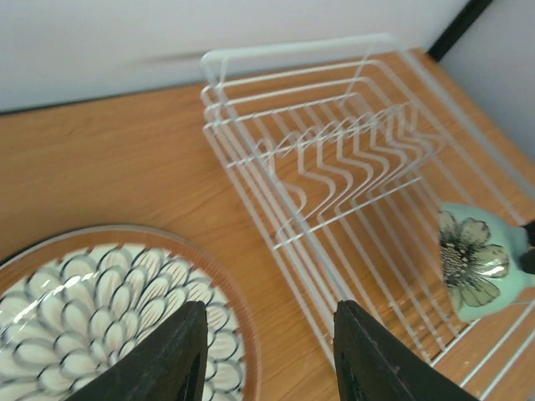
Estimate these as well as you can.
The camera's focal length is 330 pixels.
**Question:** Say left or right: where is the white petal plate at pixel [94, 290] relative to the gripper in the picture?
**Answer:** Left.

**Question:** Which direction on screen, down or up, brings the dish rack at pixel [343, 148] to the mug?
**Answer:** Down.

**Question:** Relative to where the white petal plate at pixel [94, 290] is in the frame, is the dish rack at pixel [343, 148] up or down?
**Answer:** Up.

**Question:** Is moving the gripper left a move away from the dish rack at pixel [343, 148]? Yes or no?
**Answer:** Yes.

